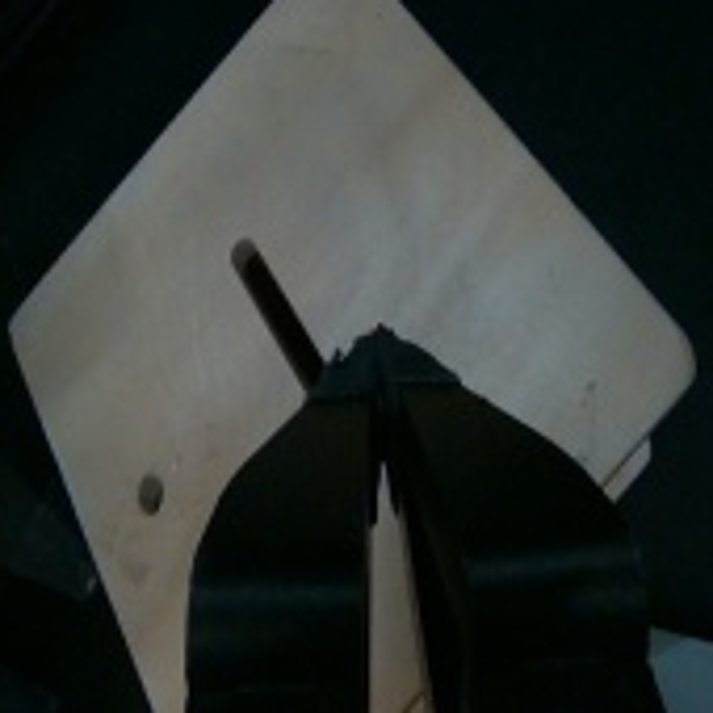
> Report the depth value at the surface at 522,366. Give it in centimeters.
approx. 16.4 cm
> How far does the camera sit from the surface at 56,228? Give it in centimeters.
approx. 33.8 cm
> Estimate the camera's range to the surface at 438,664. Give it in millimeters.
approx. 108 mm
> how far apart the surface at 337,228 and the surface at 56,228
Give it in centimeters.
approx. 21.5 cm
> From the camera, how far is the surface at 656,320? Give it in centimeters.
approx. 15.8 cm
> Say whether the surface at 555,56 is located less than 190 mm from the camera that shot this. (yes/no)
no
